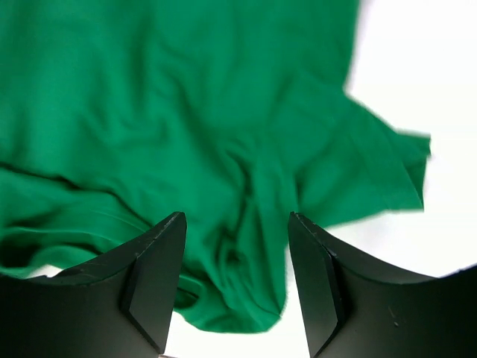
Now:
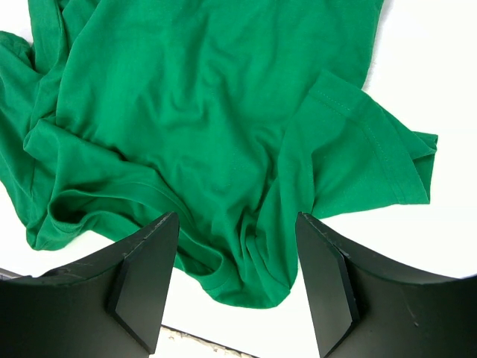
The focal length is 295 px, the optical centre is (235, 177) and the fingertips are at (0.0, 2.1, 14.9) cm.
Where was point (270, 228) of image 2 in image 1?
[252, 255]
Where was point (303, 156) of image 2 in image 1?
[283, 171]
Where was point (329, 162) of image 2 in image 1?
[313, 175]
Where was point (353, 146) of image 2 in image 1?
[339, 156]
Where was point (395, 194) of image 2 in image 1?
[386, 203]
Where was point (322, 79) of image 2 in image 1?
[298, 83]
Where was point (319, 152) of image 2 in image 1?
[301, 166]
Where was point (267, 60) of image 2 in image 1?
[230, 61]
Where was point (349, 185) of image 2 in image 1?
[337, 198]
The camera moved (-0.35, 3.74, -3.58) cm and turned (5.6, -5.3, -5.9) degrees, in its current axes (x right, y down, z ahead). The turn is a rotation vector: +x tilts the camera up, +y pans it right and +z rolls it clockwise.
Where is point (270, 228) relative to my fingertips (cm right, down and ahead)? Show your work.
Same point in image 1: (252, 255)
Lens distortion: small
Corrected for the turn = (252, 255) rotated by (-5.6, 5.3, 5.9) degrees = (271, 290)
Shift in y = 290 - 228 = 62 px
Pixels from centre = 290 - 177 = 113 px
Depth = (focal length * move down - pixels from centre * move ahead) / shift = (295 * 3.74 - 113 * (-3.58)) / 62 = (1103.3 - (-404.54)) / 62 = 1507.84 / 62 = 24.3 cm
Right of the camera = (x - centre x) * depth / focal length = (270 - 235) * 24.3 / 295 = 2.9 cm
Down from the camera = (y - centre y) * depth / focal length = (228 - 177) * 24.3 / 295 = 4.2 cm
From the fingertips = (right, down, depth) - fingertips = (2.9, 4.2, 24.3) - (0.0, 2.1, 14.9) = (2.9, 2.1, 9.4) cm
Between the fingers? no
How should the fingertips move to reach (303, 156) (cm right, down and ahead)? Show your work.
Same point in image 1: (283, 171)
Lens distortion: small
Corrected for the turn = (283, 171) rotated by (-5.6, 5.3, 5.9) degrees = (311, 207)
Shift in y = 207 - 156 = 51 px
Pixels from centre = 207 - 177 = 30 px
Depth = (focal length * move down - pixels from centre * move ahead) / shift = (295 * 3.74 - 30 * (-3.58)) / 51 = (1103.3 - (-107.4)) / 51 = 1210.7 / 51 = 23.7 cm
Right of the camera = (x - centre x) * depth / focal length = (303 - 235) * 23.7 / 295 = 5.5 cm
Down from the camera = (y - centre y) * depth / focal length = (156 - 177) * 23.7 / 295 = -1.7 cm
From the fingertips = (right, down, depth) - fingertips = (5.5, -1.7, 23.7) - (0.0, 2.1, 14.9) = (5.5, -3.8, 8.8) cm
Between the fingers? no
